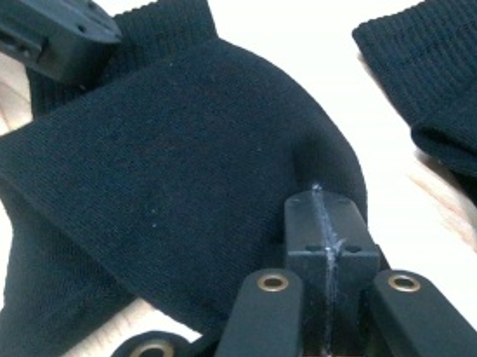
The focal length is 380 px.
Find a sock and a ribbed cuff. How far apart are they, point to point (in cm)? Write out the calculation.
Sock: pixel (144, 179), depth ≈ 10.5 cm
Ribbed cuff: pixel (429, 47), depth ≈ 13.6 cm
Offset in the image plane ≈ 10.5 cm
Depth offset = 13.6 - 10.5 = 3.1 cm
Straight-line distance = √(offset in the image plane² + depth offset²) = √(10.5² + 3.1²) = 10.9 cm
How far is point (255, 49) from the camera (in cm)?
15.0
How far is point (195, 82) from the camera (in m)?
0.124
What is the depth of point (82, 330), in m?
0.091
